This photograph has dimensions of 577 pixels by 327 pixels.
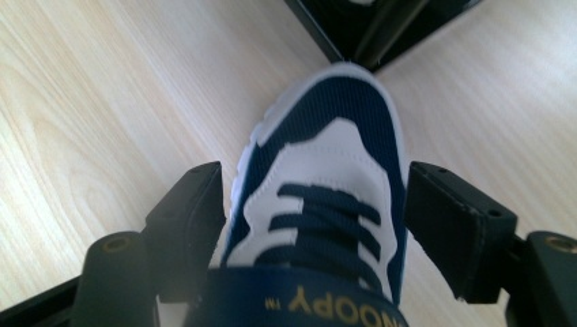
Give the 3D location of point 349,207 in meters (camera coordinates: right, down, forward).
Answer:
(0.019, 0.014, 0.094)

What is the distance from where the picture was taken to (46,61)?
0.17m

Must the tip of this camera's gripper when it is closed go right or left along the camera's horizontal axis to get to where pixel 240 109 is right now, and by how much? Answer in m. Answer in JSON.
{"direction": "left", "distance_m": 0.038}

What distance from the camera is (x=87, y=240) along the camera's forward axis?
161mm

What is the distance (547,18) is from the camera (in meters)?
0.20

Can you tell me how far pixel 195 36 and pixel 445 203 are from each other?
6.68 inches

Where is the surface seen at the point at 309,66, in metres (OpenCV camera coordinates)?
(0.013, -0.061, 0.185)

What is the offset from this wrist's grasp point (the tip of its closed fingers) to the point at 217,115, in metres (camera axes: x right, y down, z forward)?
(-0.051, -0.035, 0.065)

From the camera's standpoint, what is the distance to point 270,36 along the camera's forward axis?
0.19 m

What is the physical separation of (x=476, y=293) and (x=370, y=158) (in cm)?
5.2

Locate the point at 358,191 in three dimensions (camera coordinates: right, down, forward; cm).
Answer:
(2.4, 1.0, 9.9)

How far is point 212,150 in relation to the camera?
17.4cm

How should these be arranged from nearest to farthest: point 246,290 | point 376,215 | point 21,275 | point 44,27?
1. point 246,290
2. point 376,215
3. point 21,275
4. point 44,27

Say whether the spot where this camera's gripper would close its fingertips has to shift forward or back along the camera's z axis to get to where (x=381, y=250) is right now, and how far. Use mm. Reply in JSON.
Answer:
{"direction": "back", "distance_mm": 19}

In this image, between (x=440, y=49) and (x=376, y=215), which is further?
(x=440, y=49)

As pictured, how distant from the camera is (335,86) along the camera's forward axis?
0.368ft

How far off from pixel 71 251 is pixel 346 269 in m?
0.16

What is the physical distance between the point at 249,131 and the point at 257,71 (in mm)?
38

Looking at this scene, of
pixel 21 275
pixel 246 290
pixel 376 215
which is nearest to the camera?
pixel 246 290

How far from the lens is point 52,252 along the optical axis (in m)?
0.16

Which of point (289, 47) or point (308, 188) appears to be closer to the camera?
point (308, 188)

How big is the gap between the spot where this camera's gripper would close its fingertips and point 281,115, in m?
0.03

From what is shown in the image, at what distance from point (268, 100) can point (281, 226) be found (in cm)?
10.9

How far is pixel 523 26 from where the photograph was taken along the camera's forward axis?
203 millimetres

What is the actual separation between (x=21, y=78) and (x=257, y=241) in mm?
186

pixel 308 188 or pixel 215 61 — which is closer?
pixel 308 188

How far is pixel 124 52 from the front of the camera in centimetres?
17.9
